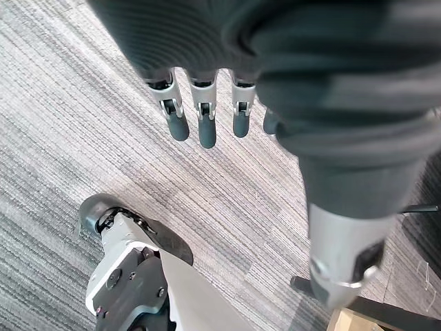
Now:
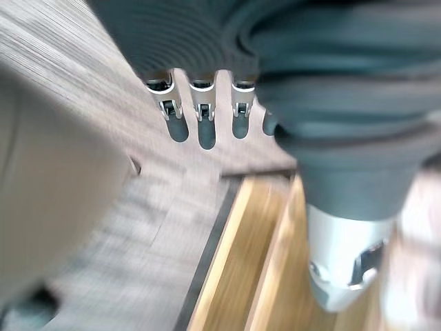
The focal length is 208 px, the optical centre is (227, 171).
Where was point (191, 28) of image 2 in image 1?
on the gripper
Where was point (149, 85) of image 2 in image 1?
on the gripper
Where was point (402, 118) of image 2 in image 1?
on the gripper
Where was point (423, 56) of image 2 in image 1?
on the gripper
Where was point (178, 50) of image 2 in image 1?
on the gripper
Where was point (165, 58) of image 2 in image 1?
on the gripper
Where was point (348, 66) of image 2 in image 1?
on the gripper
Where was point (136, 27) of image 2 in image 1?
on the gripper
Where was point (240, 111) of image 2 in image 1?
on the gripper
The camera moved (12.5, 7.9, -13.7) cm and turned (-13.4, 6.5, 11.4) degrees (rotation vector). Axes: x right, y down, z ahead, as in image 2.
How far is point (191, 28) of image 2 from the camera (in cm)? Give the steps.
In image 1: it moves with the camera, so can't triangulate
Depth: about 5.9 cm
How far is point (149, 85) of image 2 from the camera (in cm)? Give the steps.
In image 1: it moves with the camera, so can't triangulate
Depth: about 10.8 cm
